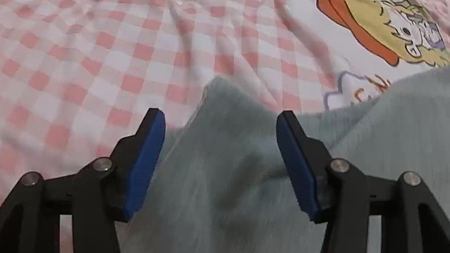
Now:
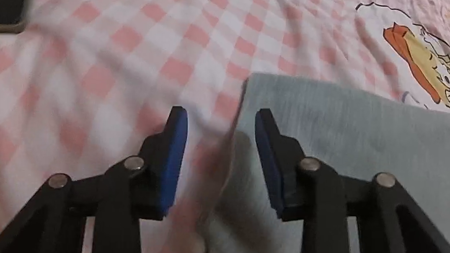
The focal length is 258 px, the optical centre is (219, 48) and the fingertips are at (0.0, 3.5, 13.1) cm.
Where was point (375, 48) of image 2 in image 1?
[299, 30]
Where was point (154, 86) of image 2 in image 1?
[42, 155]
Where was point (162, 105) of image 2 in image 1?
[53, 170]
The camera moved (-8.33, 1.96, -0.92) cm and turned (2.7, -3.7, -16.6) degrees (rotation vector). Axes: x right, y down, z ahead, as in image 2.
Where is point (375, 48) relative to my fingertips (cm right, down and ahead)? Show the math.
In image 1: (299, 30)
Lens distortion: too large to triangulate
Depth by eye ≈ 26.4 cm
Right of the camera ≈ 18.5 cm
Down from the camera ≈ 0.0 cm
Offset = (right, down, depth) − fingertips = (18.5, 0.0, 26.4) − (0.0, 3.5, 13.1) = (18.5, -3.5, 13.3) cm
Would closing now pinch that exact spot? no
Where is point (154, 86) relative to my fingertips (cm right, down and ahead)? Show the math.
In image 1: (42, 155)
Lens distortion: too large to triangulate
Depth by eye ≈ 14.0 cm
Right of the camera = (x − centre x) × depth ÷ focal length = (154 − 219) × 14.0 ÷ 258 = -3.5 cm
Down from the camera = (y − centre y) × depth ÷ focal length = (86 − 48) × 14.0 ÷ 258 = 2.1 cm
Offset = (right, down, depth) − fingertips = (-3.5, 2.1, 14.0) − (0.0, 3.5, 13.1) = (-3.5, -1.4, 0.9) cm
Would closing now pinch that exact spot? maybe
